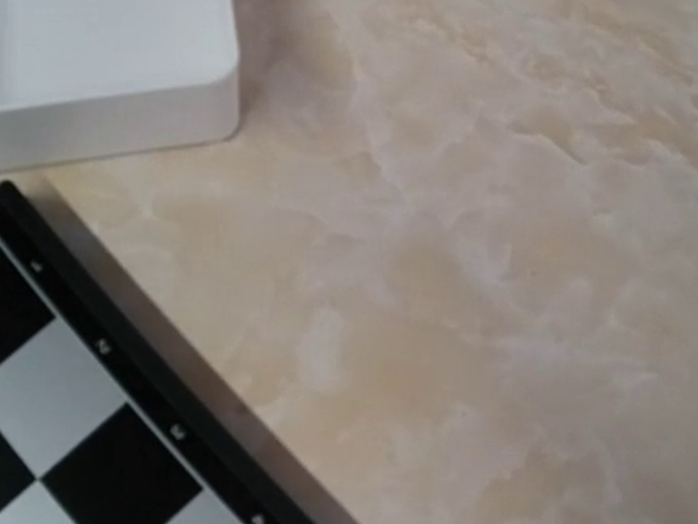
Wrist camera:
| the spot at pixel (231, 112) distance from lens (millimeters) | 251 |
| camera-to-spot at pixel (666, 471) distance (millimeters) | 236 |
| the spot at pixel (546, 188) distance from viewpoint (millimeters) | 266 |
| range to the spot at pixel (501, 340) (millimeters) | 248 |
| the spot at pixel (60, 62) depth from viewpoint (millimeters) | 271 |
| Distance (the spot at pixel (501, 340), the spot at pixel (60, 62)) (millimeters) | 174 |
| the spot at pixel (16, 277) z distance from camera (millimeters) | 228 |
